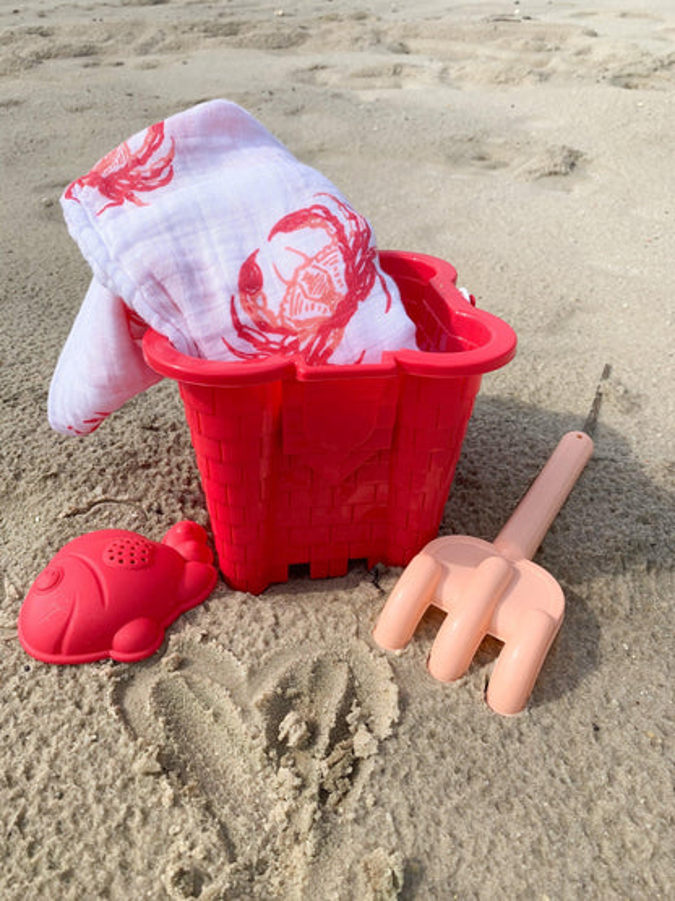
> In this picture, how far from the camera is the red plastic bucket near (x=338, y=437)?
Approximately 60.9 centimetres
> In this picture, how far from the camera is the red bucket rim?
Approximately 58.5 centimetres
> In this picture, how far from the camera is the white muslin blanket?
Approximately 60.8 centimetres
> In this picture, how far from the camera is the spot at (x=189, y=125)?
Approximately 63.7 centimetres
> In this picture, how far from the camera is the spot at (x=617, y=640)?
Approximately 64.8 centimetres
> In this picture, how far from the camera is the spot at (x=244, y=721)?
Approximately 59.5 centimetres
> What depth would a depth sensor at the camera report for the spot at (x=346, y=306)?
Approximately 61.7 centimetres
